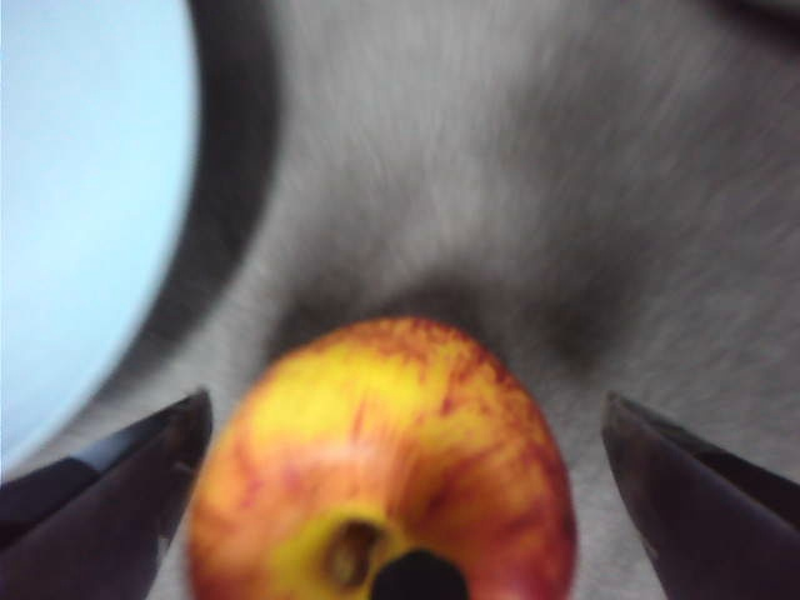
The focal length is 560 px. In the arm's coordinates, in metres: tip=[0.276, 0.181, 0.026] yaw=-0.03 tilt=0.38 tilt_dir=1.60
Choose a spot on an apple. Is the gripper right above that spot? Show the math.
Apple: pixel (381, 469)
Going straight down, the gripper lands at: (409, 407)
Offset right in the picture ≈ -0.004 m
Offset up in the picture ≈ -0.001 m
Picture right, in the arm's axes = (cos(yaw), sin(yaw)) = (cos(-0.03), sin(-0.03)) = (1.000, -0.030)
Picture up, in the arm's axes = (-sin(yaw), cos(yaw)) = (0.030, 1.000)
Move = offset right × picture right + offset up × picture up = -0.004 × (1.000, -0.030) + (-0.001) × (0.030, 1.000) = (-0.004, -0.001) m
Target = tip + move = (0.276, 0.181) + (-0.004, -0.001) = (0.272, 0.180) m
Distance to move = √((-0.004)² + (-0.001)²) = 0.004 m
Lined up (within 0.02 m)? 0.004 < 0.02, so yes
